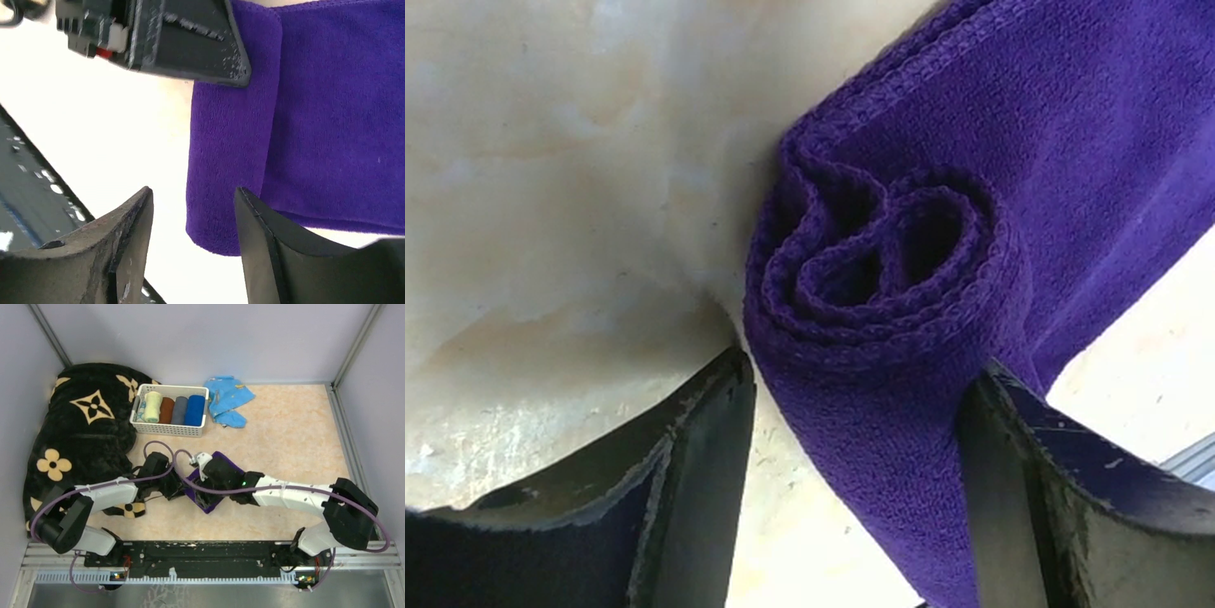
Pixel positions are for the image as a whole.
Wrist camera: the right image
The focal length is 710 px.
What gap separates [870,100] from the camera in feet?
0.417

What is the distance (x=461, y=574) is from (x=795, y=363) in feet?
0.264

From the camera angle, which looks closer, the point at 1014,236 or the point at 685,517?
the point at 685,517

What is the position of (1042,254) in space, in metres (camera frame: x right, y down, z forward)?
(0.063, -0.013, 0.185)

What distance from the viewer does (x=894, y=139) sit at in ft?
0.444

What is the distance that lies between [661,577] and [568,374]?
0.057 metres

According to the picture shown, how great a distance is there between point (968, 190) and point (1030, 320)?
76 mm

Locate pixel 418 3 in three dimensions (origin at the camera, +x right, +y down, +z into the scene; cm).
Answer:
(-4.6, -3.5, 8.3)

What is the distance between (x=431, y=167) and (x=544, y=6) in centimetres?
2.6

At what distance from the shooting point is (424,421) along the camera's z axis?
0.116 meters

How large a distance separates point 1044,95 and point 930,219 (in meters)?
0.043

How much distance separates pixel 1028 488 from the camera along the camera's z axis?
0.085 m

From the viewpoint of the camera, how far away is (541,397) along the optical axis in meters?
0.128

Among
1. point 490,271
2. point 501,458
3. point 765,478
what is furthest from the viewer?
point 765,478

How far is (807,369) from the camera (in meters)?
0.124

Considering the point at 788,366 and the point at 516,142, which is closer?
the point at 516,142

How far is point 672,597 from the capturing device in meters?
0.087

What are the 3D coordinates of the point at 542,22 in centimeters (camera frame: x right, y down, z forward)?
(-3.5, -3.7, 9.2)

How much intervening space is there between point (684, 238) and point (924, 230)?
4.6 cm

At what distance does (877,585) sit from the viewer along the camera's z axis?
28.3cm

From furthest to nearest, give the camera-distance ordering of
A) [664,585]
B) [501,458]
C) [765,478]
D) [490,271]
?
[765,478] > [501,458] > [490,271] > [664,585]

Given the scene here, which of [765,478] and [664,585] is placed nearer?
[664,585]

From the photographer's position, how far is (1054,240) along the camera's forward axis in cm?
18.5
